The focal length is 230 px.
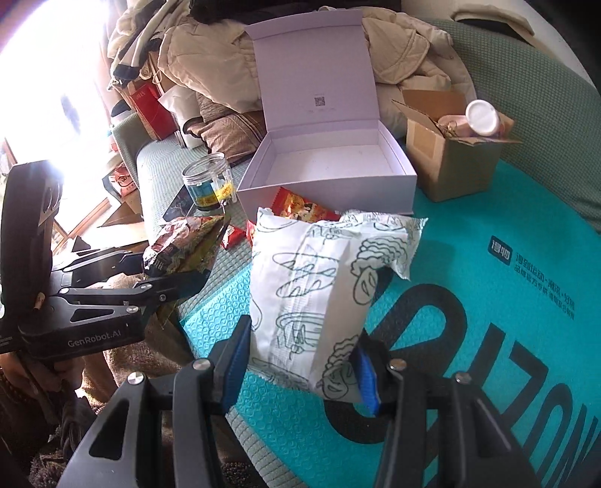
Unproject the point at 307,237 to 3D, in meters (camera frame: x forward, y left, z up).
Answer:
(0.101, -0.004, 0.010)

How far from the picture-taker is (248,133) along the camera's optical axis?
17.24 inches

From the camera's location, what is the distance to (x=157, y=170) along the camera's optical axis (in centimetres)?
57.2

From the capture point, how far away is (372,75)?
318 millimetres

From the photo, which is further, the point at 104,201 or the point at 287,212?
the point at 104,201

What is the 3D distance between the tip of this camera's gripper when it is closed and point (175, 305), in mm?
93

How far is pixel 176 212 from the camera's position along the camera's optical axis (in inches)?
14.92

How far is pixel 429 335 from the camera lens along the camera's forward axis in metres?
0.183

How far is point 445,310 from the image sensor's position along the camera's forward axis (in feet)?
0.632

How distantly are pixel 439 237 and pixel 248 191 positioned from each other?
244 mm

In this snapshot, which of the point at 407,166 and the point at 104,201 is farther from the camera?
the point at 104,201

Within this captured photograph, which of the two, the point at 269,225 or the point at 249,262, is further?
the point at 249,262

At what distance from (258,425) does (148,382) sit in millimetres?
140

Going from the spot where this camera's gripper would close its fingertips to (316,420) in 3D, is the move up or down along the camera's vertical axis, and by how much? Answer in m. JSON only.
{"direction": "down", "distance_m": 0.098}

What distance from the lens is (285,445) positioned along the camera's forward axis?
0.481 feet

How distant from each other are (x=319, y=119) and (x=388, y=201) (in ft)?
0.787

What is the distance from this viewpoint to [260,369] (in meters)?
0.101

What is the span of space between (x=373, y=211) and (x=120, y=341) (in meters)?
0.285

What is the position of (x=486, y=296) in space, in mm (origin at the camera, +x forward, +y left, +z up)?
(187, -206, -40)

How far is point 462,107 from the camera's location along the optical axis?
0.813 feet

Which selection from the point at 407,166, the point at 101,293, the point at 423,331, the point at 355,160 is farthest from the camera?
the point at 355,160

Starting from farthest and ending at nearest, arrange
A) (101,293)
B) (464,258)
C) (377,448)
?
(464,258)
(377,448)
(101,293)

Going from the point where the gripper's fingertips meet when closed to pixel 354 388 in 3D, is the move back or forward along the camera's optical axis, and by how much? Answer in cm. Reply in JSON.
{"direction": "back", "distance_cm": 3.6}

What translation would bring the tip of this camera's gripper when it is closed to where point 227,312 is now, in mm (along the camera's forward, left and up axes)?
(107, 77, -20)

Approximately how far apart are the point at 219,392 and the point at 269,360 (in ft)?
0.106

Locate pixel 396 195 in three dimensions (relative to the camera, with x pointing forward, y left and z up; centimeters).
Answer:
(25.4, -11.8, 7.8)

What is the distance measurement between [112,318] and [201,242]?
8.3 centimetres
